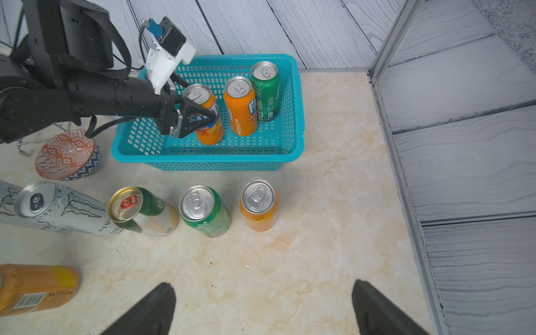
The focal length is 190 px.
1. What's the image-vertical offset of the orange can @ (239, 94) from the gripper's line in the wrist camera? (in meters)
up: 0.061 m
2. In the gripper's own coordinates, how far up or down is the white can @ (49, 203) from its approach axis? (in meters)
down: 0.054 m
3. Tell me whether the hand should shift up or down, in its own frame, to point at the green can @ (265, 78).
up
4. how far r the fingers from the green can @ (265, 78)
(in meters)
about 0.366 m
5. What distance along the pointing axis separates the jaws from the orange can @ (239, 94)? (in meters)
about 0.322 m
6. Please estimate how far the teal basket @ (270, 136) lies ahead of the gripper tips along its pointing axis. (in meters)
about 0.388 m
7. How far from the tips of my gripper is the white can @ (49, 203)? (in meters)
about 0.337 m
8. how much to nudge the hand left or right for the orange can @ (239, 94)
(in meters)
left: 0.051 m
